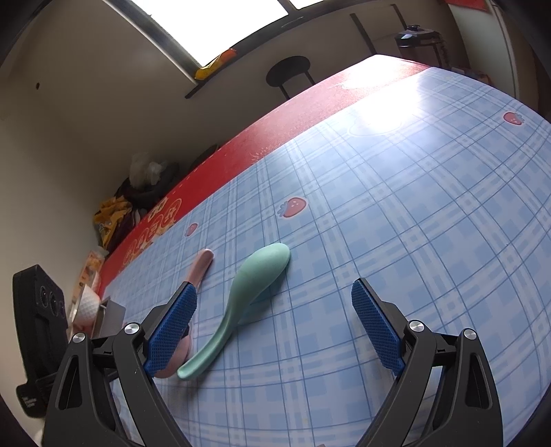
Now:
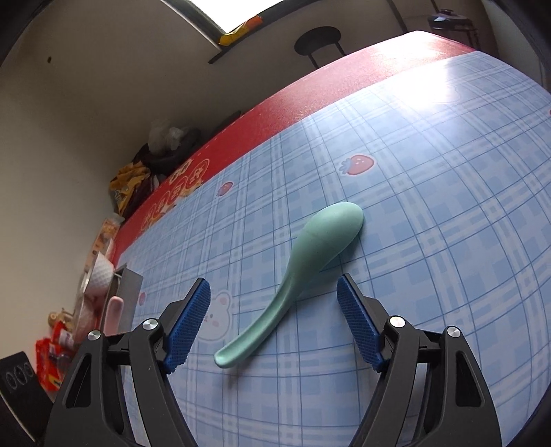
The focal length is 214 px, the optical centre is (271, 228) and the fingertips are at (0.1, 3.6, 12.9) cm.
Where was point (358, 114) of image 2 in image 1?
[302, 156]
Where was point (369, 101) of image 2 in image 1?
[314, 140]
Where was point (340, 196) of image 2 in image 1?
[275, 237]
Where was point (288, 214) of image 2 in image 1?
[235, 254]
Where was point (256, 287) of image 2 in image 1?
[209, 316]
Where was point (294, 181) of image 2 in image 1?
[243, 224]
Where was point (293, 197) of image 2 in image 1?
[241, 239]
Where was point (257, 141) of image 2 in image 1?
[220, 183]
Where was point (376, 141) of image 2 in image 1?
[311, 183]
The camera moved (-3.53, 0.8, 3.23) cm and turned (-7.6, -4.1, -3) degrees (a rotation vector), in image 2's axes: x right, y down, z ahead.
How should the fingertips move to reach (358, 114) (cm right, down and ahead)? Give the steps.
In image 1: (302, 156)
Lens distortion: too large to triangulate
Depth by eye ≈ 19.4 cm
Right of the camera ≈ 9.5 cm
Down from the camera ≈ -12.4 cm
Offset = (right, down, depth) − fingertips = (9.5, -12.4, 19.4) − (0.1, 3.6, 12.9) = (9.4, -16.0, 6.5) cm
Is that point where the fingertips would close? no
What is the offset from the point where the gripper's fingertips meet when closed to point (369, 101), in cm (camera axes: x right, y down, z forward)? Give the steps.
In image 1: (314, 140)
Lens distortion: too large to triangulate
Depth by eye ≈ 19.5 cm
Right of the camera ≈ 11.3 cm
Down from the camera ≈ -14.7 cm
Offset = (right, down, depth) − fingertips = (11.3, -14.7, 19.5) − (0.1, 3.6, 12.9) = (11.2, -18.3, 6.6) cm
Is that point where the fingertips would close? no
